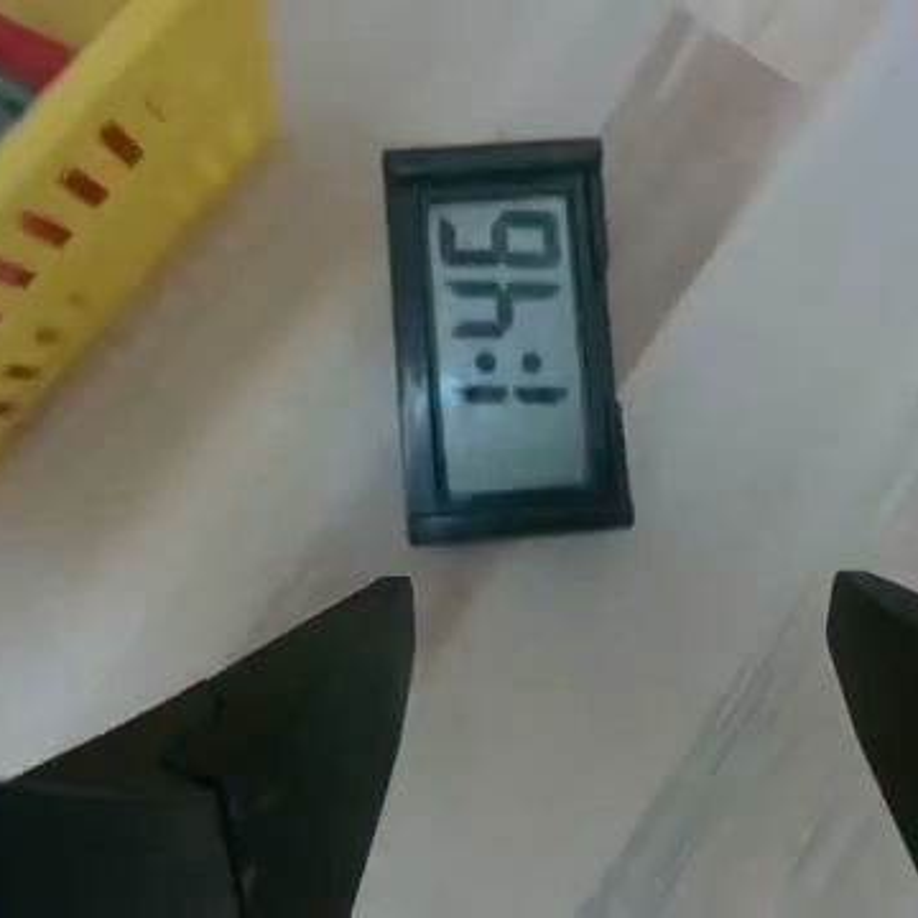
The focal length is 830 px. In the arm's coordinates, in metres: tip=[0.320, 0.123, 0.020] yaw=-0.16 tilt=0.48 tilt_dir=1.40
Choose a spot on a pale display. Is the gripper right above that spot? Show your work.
Pale display: pixel (506, 342)
Where the gripper would land: (618, 602)
Error right in the picture ≈ -0.019 m
Error up in the picture ≈ 0.041 m
Picture right, in the arm's axes = (cos(yaw), sin(yaw)) = (cos(-0.16), sin(-0.16)) = (0.987, -0.159)
Picture up, in the arm's axes = (-sin(yaw), cos(yaw)) = (0.159, 0.987)
Move = error right · picture right + error up · picture up = -0.019 · (0.987, -0.159) + 0.041 · (0.159, 0.987) = (-0.012, 0.043) m
Goal = tip + move = (0.320, 0.123) + (-0.012, 0.043) = (0.308, 0.166) m
Length of the move = √((-0.012)² + 0.043²) = 0.045 m
Lined up (within 0.02 m)? 0.045 ≥ 0.02, so no
